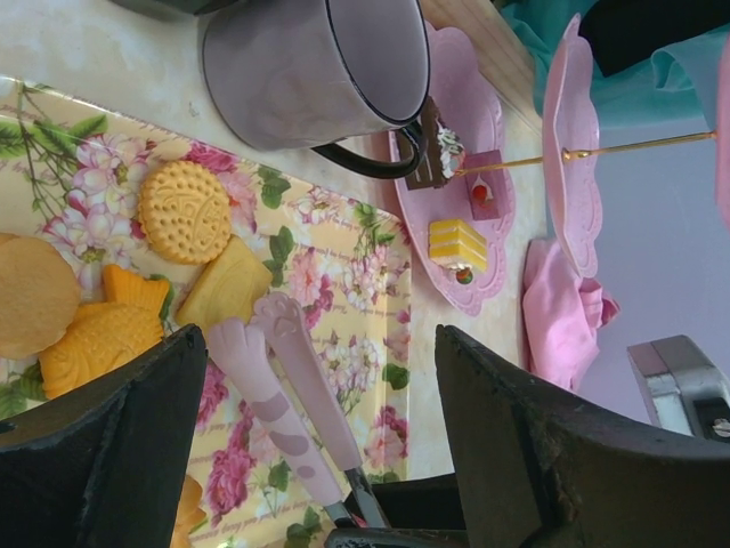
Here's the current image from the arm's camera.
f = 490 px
Would a rightward sideways sweep of the gripper, in the camera's view, be the direction that could clip the brown snack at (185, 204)? Format: JSON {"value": "no"}
Would a small rightward step of the gripper, as seen by the wrist camera, shrink its side-to-side gap to the brown snack? Format: JSON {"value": "no"}
